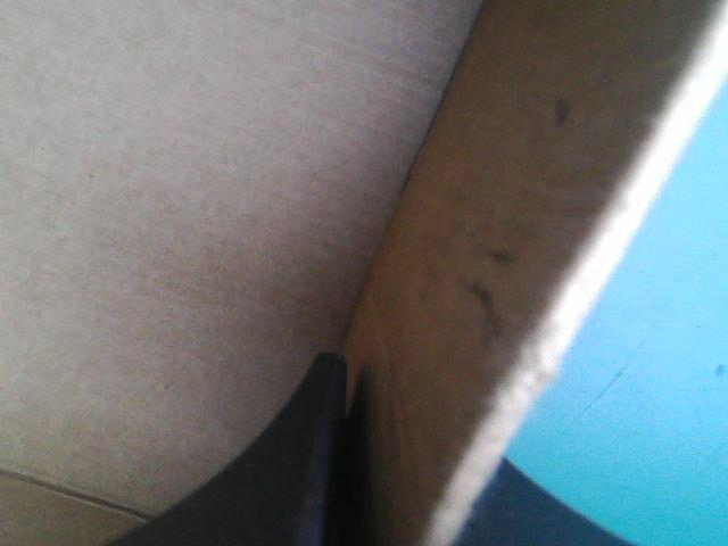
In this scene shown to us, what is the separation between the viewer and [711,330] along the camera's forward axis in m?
0.15

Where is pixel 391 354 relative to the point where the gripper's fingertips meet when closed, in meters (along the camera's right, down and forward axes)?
(0.004, -0.012, -0.017)

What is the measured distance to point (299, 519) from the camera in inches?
2.51

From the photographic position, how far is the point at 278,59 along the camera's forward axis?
0.469 ft

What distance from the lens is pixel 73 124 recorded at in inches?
5.80

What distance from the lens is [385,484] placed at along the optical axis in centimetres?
8.6

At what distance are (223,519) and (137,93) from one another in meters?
0.12

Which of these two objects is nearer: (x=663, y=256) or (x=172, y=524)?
(x=172, y=524)

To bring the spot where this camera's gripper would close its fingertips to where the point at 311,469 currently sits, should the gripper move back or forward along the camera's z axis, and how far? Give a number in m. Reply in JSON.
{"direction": "back", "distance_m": 0.046}

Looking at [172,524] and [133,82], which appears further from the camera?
[133,82]

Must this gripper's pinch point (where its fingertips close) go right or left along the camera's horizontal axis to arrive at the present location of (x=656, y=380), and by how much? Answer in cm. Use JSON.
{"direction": "right", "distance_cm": 7.7}

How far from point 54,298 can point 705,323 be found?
176 mm

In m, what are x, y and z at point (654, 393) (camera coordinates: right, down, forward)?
(0.078, 0.039, 0.152)

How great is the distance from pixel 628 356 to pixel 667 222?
37 millimetres

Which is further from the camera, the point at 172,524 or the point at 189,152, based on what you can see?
the point at 189,152

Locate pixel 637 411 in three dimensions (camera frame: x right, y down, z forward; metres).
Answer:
(0.074, 0.045, 0.154)

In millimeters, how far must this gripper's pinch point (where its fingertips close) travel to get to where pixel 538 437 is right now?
61

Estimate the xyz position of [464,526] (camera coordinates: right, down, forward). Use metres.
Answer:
(0.011, 0.031, 0.063)

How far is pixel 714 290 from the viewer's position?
143 millimetres

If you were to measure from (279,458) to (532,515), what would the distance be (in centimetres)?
3.4

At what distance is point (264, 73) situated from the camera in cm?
14.4

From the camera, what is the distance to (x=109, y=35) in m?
0.14

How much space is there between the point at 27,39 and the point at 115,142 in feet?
0.10

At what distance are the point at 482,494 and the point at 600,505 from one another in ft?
0.38

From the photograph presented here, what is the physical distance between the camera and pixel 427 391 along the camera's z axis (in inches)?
3.29
